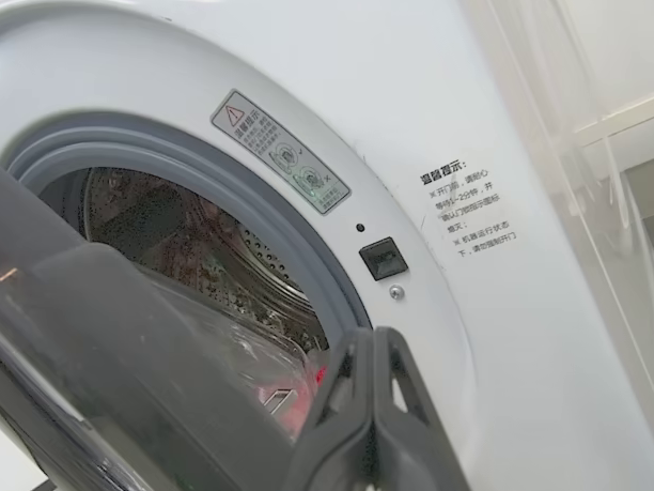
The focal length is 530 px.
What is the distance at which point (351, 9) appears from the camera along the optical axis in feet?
0.695

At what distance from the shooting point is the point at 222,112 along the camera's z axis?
278 mm

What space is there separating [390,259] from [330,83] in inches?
3.96

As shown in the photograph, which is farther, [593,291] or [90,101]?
[90,101]

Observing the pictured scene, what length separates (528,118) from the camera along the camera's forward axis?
0.734ft

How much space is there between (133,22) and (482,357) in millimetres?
244

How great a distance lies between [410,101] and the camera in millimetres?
221

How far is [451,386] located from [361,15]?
214 millimetres

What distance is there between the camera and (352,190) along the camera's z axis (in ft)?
0.895

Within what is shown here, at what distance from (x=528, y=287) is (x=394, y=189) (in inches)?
3.07

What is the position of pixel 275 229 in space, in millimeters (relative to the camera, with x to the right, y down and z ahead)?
(-29, -9, 299)

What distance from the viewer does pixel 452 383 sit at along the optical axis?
31.2cm

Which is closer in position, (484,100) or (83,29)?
(484,100)

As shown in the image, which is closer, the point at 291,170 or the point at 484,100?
the point at 484,100

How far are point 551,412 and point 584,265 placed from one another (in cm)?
9.1

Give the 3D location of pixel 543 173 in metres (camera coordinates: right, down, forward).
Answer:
(0.093, -0.031, 0.222)

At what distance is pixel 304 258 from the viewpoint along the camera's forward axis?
30.4cm

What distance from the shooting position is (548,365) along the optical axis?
26.1cm

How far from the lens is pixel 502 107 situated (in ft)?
0.687

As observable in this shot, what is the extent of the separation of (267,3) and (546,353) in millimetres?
209

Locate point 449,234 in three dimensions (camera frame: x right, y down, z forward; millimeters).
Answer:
(57, -5, 245)
